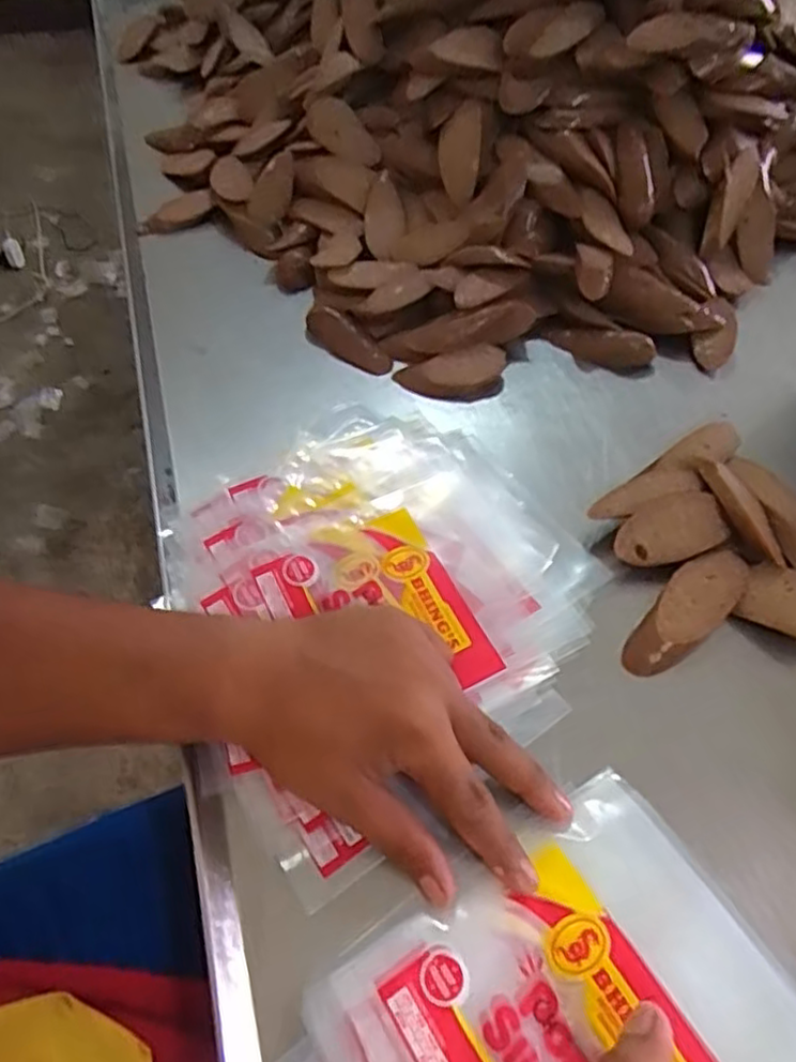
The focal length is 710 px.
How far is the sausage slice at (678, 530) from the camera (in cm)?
46.1
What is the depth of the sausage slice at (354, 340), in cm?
59.3
